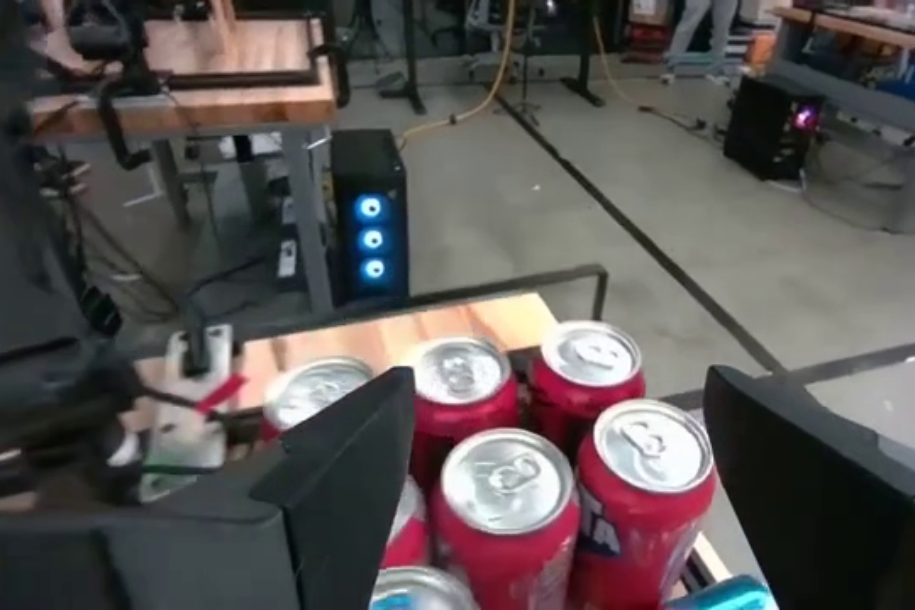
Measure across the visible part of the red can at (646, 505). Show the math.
Real size ≈ 5.6 cm
Endpoints: (582, 502), (707, 509)
Size in pixels = sqrt((707 - 582)^2 + (509 - 502)^2) = 125 px
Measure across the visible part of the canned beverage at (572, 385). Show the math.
Real size ≈ 7.1 cm
Endpoints: (536, 420), (627, 336)
Size in pixels = sqrt((627 - 536)^2 + (420 - 336)^2) = 124 px
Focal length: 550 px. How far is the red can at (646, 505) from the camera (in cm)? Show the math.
Distance = focal length * real size / size in pixels = 550 * 5.6 / 125 = 24.6 cm
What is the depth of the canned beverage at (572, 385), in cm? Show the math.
Distance = focal length * real size / size in pixels = 550 * 7.1 / 124 = 31.5 cm
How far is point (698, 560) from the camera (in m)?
0.374
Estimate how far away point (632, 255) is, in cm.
236.8
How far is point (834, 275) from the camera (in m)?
2.323
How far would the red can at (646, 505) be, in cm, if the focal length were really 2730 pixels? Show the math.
Distance = focal length * real size / size in pixels = 2730 * 5.6 / 125 = 122.3 cm
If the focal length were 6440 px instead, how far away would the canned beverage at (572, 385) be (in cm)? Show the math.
Distance = focal length * real size / size in pixels = 6440 * 7.1 / 124 = 368.7 cm
